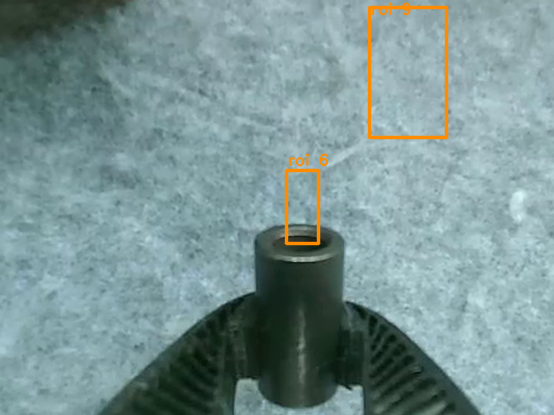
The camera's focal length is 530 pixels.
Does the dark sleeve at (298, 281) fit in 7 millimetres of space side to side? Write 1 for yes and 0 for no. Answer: 0
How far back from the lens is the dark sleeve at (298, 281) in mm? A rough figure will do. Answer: 104
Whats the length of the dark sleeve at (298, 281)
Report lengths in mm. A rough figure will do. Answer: 39
